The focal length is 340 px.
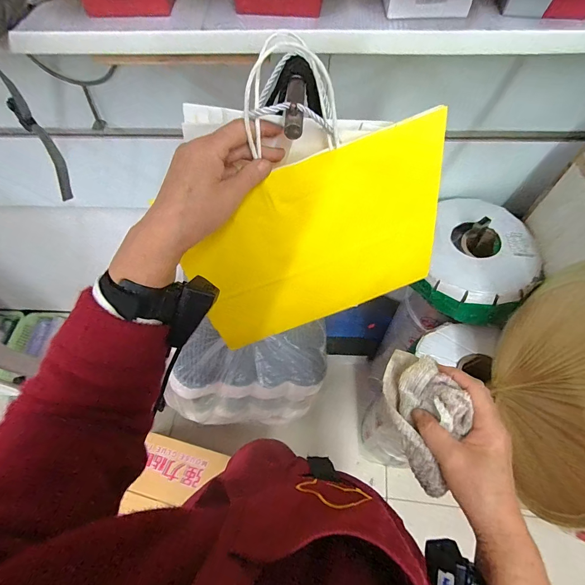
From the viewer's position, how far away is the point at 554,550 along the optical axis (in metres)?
1.188

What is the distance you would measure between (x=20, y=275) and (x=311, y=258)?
1.627m

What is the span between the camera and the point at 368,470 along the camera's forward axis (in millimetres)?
1228

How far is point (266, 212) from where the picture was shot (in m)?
0.363

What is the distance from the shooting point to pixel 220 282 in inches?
16.82

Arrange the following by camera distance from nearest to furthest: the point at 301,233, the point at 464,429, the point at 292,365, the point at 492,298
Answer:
the point at 464,429 < the point at 301,233 < the point at 492,298 < the point at 292,365

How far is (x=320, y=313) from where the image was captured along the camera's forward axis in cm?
50.6

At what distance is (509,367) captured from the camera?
0.586 meters

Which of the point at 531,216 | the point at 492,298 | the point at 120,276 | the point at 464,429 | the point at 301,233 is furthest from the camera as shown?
the point at 531,216

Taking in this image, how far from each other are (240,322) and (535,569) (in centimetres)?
38.5

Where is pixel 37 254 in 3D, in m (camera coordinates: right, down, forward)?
(-1.144, -0.169, 1.526)

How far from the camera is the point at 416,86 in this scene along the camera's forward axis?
22.00 inches

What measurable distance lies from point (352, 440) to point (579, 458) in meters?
0.934

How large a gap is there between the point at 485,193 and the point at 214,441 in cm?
122.4

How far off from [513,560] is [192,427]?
1232 millimetres

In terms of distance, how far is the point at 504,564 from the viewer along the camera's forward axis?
273mm

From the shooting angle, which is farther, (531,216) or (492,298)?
(531,216)

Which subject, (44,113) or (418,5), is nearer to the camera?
(418,5)

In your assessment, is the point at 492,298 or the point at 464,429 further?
the point at 492,298

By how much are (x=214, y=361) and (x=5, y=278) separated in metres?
1.222

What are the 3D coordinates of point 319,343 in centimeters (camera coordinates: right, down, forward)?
(7.6, 14.1, 94.9)

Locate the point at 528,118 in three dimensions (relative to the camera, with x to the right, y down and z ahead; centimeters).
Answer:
(44.0, -32.5, 63.3)

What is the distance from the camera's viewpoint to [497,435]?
30.2 cm
